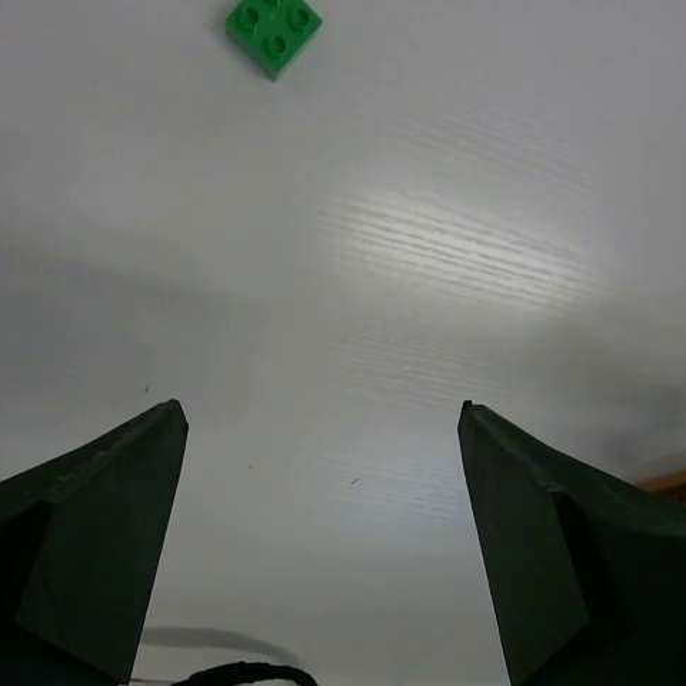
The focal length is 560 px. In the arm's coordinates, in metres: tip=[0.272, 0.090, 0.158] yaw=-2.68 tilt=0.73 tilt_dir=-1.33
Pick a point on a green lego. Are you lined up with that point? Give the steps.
Green lego: pixel (272, 29)
Spot straight below the gripper: (275, 334)
Gap right in the image ≈ 0.000 m
Gap up in the image ≈ 0.142 m
Image right, in the arm's axes = (cos(yaw), sin(yaw)) = (cos(-2.68), sin(-2.68)) = (-0.895, -0.445)
Image up, in the arm's axes = (-sin(yaw), cos(yaw)) = (0.445, -0.895)
Move = gap right · image right + gap up · image up = 0.000 · (-0.895, -0.445) + 0.142 · (0.445, -0.895) = (0.063, -0.127) m
Target = tip + move = (0.272, 0.090) + (0.063, -0.127) = (0.335, -0.037) m
Distance to move = √(0.063² + (-0.127)²) = 0.142 m
Lined up (within 0.02 m)? 0.142 ≥ 0.02, so no
